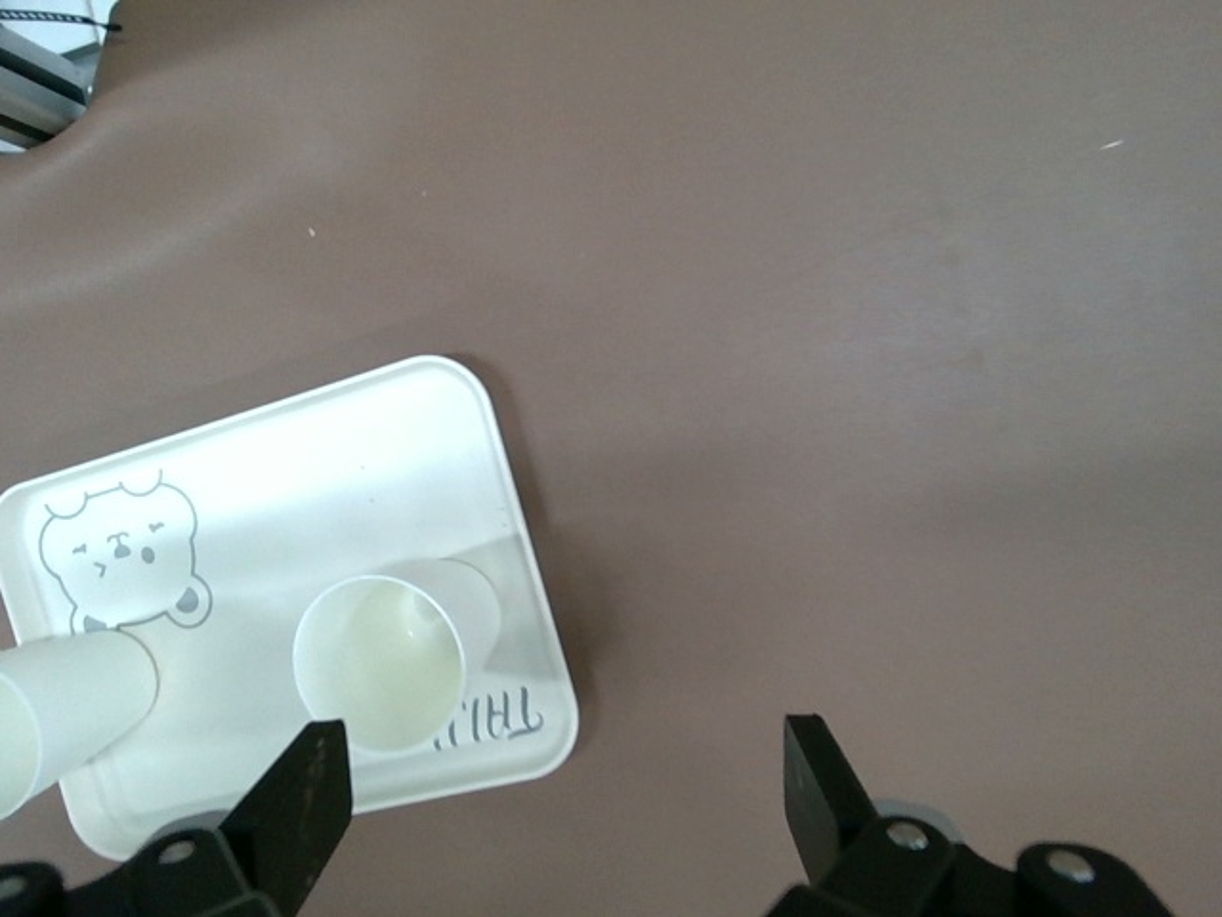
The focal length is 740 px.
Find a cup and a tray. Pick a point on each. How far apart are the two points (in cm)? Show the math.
Cup: pixel (388, 648), depth ≈ 38.6 cm
Tray: pixel (375, 472), depth ≈ 38.5 cm
Gap across the image ≈ 9.2 cm
Depth gap = 38.6 - 38.5 = 0.1 cm
Total distance = √(gap across the image² + depth gap²) = √(9.2² + 0.1²) = 9.2 cm
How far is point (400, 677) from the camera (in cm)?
37.6
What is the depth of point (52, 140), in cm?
40.6
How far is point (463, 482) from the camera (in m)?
0.378
